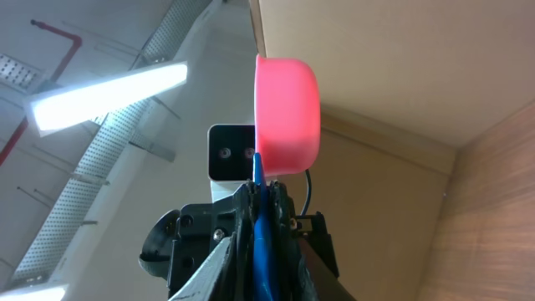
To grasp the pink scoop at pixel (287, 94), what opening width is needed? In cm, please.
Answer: Around 3.5 cm
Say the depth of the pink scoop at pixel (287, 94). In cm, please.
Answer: Around 14.1 cm
